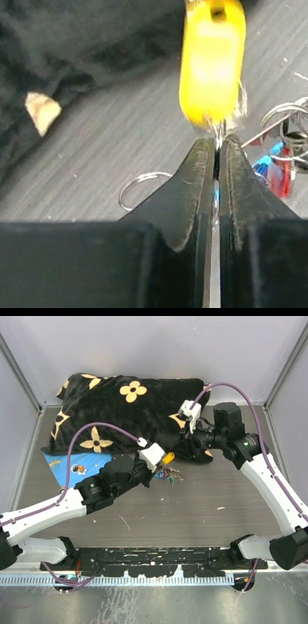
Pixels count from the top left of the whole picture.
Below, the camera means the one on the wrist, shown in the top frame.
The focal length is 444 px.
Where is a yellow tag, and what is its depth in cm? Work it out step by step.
Pixel: (211, 58)
Edges: (181, 56), (242, 61)
Size in pixels = √((242 − 181)² + (61 − 56)²) = 61 px
True size ≈ 2.1 cm
Depth = focal length × true size ÷ size in pixels = 444 × 2.1 ÷ 61 = 15.3 cm
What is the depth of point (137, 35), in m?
0.40
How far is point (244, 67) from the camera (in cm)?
44.2
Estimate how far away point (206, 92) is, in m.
0.15
